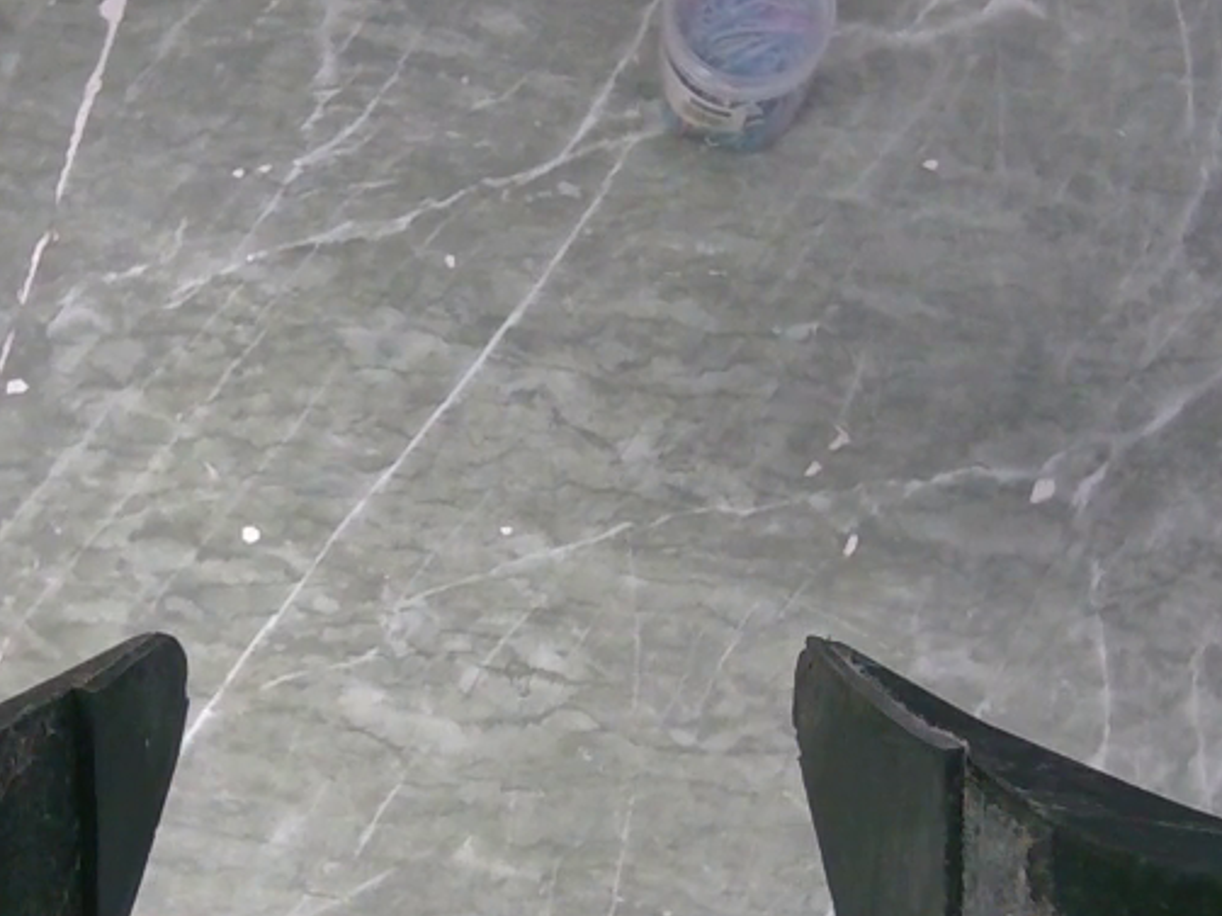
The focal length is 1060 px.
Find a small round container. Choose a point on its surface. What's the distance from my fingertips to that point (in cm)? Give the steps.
Where the fingertips would meet: pixel (486, 666), depth ≈ 14.9 cm
Small round container: pixel (747, 18), depth ≈ 37.1 cm
Ahead = object depth - fingertip depth = 37.1 - 14.9 = 22.2 cm
Right of the fingertips ≈ 8.4 cm
Down from the fingertips ≈ -20.1 cm
Distance = √(ahead² + right² + down²) = √(22.2² + 8.4² + (-20.1)²) = 31.1 cm
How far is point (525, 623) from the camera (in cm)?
39.7
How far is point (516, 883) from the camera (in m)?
0.387
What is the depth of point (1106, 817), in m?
0.081
